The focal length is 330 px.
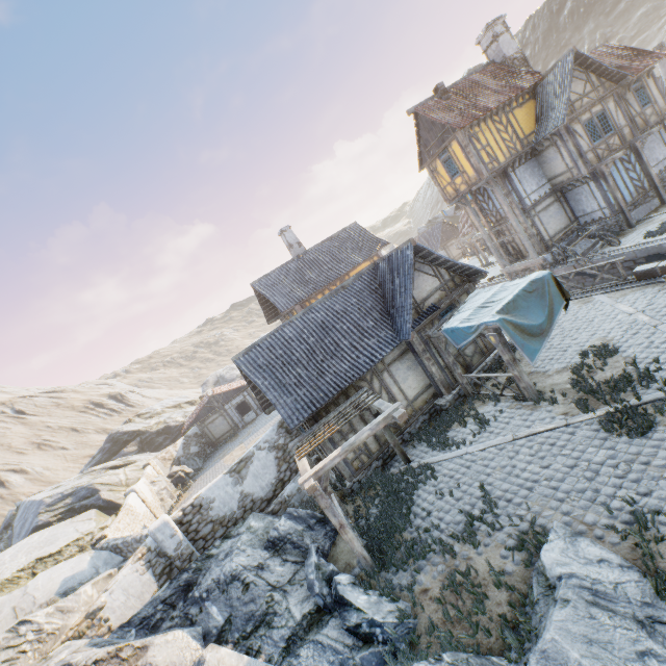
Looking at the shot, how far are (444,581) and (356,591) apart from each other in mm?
2213

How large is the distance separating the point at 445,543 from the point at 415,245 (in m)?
9.91

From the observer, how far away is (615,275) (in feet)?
58.0

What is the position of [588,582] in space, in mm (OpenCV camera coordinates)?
(4100, 3999, 5344)

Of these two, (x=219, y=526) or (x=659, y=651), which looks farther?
(x=219, y=526)

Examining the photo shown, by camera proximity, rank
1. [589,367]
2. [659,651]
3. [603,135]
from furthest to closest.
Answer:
1. [603,135]
2. [589,367]
3. [659,651]

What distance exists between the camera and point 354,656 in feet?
21.4

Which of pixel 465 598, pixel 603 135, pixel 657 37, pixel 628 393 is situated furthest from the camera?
pixel 657 37

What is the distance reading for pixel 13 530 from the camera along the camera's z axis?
81.7 feet

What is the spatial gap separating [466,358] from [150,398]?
236ft

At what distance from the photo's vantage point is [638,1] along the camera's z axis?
79.6m

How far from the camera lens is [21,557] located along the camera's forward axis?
17.2m

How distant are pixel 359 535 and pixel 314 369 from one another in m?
5.50

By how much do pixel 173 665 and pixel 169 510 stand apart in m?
18.5

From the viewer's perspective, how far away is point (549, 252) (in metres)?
20.6

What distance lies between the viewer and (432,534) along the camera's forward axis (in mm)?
8188

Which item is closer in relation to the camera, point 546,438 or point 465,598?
point 465,598

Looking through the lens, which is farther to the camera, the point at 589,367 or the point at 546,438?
the point at 589,367

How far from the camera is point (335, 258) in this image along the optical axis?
2477 cm

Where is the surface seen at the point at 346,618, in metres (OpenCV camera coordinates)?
(0.29, 6.37, 7.43)

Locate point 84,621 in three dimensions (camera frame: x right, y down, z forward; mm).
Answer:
(-6685, 7778, 8969)

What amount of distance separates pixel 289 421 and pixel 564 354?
10.0 meters

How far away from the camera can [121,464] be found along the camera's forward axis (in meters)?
28.0
